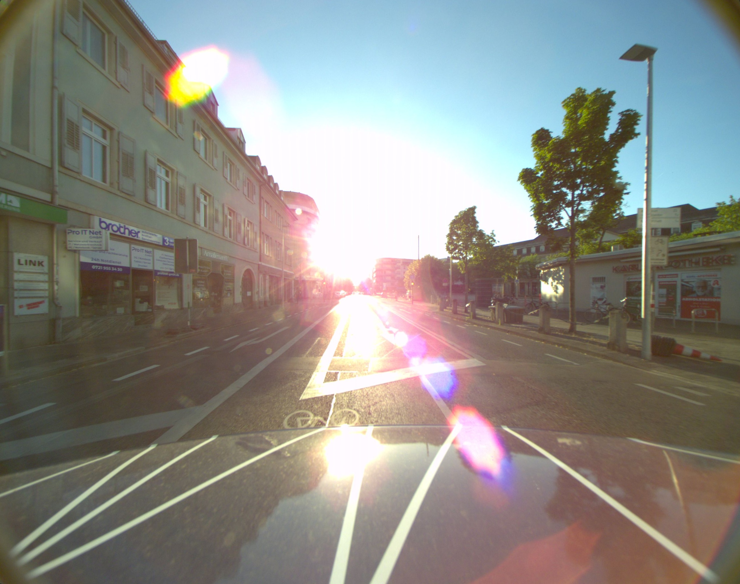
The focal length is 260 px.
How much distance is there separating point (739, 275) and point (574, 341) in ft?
33.0

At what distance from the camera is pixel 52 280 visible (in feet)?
23.1

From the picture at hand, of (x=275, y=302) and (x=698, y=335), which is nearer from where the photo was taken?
(x=698, y=335)

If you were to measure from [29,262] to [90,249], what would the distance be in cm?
116

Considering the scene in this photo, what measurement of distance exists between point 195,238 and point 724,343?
67.9 ft

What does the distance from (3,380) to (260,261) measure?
60.9 feet

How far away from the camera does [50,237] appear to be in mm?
7039

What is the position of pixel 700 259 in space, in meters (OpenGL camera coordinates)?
(15.75, 1.70, -12.45)

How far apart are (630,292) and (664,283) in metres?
1.84

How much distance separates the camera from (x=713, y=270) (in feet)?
39.7

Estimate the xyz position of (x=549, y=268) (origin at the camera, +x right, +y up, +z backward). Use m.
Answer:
(15.54, 2.30, -22.72)

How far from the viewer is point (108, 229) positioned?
8.60 meters

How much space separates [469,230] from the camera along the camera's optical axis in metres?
17.3

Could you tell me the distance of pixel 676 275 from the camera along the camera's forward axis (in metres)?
13.5

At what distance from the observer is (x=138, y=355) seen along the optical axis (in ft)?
22.5

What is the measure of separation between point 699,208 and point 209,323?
116 meters

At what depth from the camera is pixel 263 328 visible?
1221 cm

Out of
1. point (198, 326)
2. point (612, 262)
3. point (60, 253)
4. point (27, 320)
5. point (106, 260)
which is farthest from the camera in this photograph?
point (612, 262)

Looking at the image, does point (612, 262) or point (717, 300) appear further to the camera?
point (612, 262)

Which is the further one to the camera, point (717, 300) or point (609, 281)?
point (609, 281)

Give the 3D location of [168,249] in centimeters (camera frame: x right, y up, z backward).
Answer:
(-889, 197, -1139)

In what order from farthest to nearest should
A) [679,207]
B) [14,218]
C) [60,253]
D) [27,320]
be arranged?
1. [679,207]
2. [60,253]
3. [27,320]
4. [14,218]

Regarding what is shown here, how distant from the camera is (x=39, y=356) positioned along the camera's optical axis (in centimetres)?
645
